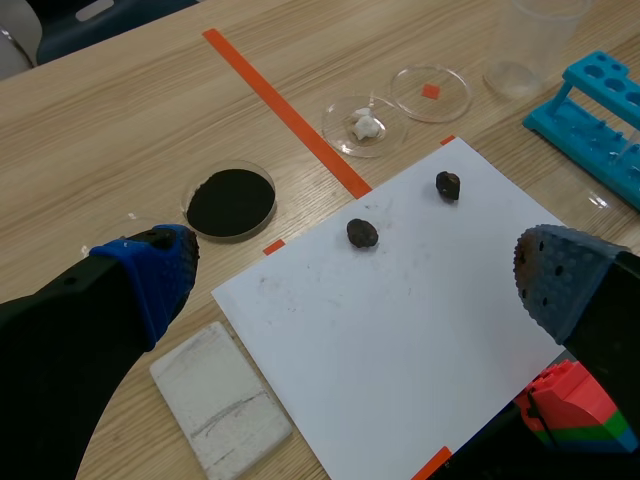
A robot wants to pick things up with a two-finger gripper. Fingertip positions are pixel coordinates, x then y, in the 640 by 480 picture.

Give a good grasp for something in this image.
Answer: [[361, 105], [368, 149]]

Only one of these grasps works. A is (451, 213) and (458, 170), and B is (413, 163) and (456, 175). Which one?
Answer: A

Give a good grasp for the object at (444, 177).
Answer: [[422, 180], [469, 198]]

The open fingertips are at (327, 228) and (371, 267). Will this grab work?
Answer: No

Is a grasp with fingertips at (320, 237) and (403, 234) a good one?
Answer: Yes

